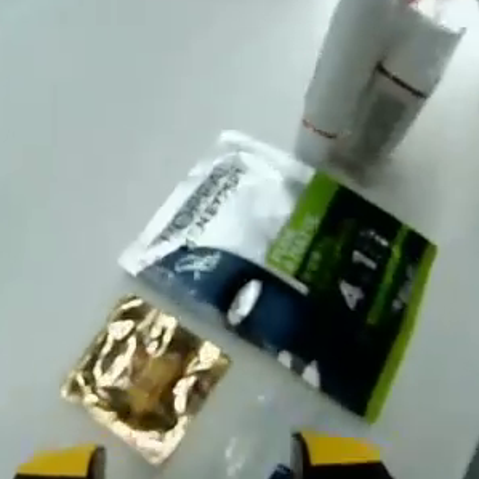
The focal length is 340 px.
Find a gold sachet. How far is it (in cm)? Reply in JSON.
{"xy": [146, 375], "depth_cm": 15.8}
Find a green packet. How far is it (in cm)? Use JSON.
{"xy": [260, 242], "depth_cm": 18.0}
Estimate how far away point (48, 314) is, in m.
0.170
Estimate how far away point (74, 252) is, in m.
0.182
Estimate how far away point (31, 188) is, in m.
0.200
